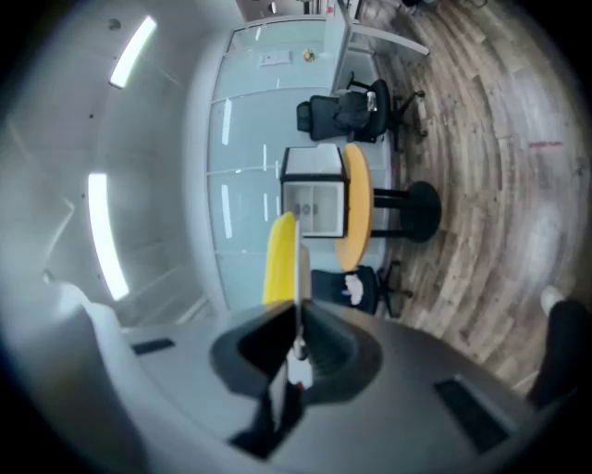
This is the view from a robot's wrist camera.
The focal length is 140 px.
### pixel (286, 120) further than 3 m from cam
nope

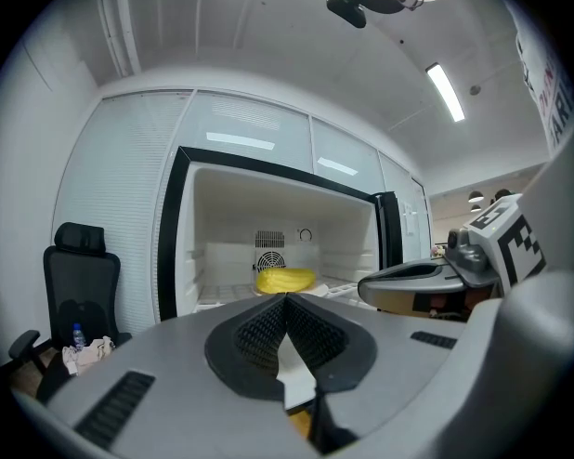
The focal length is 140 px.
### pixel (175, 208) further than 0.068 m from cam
yep

